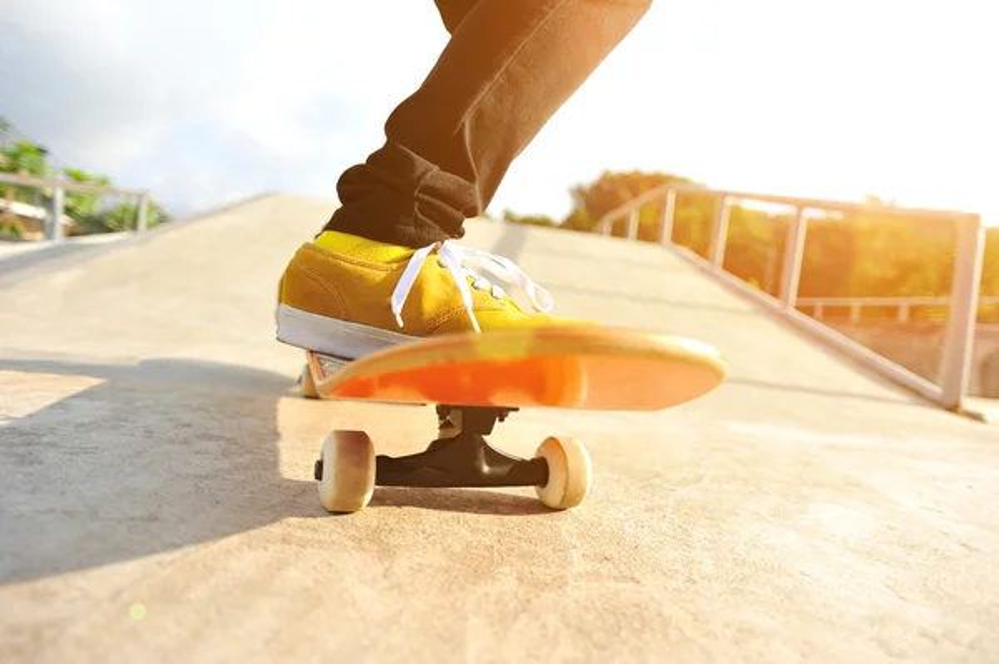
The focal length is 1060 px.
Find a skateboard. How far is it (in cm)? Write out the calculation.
Pixel: (498, 393)
Edges: (325, 440), (725, 363)
Size in pixels = √((725 - 325)² + (440 - 363)²) = 407 px
Physical size ≈ 27.5 cm
Distance from the camera = focal length × physical size / size in pixels = 1060 × 27.5 / 407 = 71.6 cm
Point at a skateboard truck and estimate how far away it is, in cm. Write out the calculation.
Pixel: (450, 463)
Edges: (313, 470), (586, 460)
Size in pixels = √((586 - 313)² + (470 - 460)²) = 273 px
Physical size ≈ 20.8 cm
Distance from the camera = focal length × physical size / size in pixels = 1060 × 20.8 / 273 = 80.8 cm
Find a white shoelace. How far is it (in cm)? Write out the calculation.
Pixel: (463, 272)
Edges: (403, 273), (550, 295)
Size in pixels = √((550 - 403)² + (295 - 273)²) = 149 px
Physical size ≈ 12.0 cm
Distance from the camera = focal length × physical size / size in pixels = 1060 × 12.0 / 149 = 85.4 cm
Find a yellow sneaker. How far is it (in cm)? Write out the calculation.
Pixel: (397, 295)
Edges: (280, 295), (586, 322)
Size in pixels = √((586 - 280)² + (322 - 295)²) = 307 px
Physical size ≈ 24.0 cm
Distance from the camera = focal length × physical size / size in pixels = 1060 × 24.0 / 307 = 82.9 cm
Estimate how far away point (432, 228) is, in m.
0.865
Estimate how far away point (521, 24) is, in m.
0.838
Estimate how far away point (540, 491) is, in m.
0.835
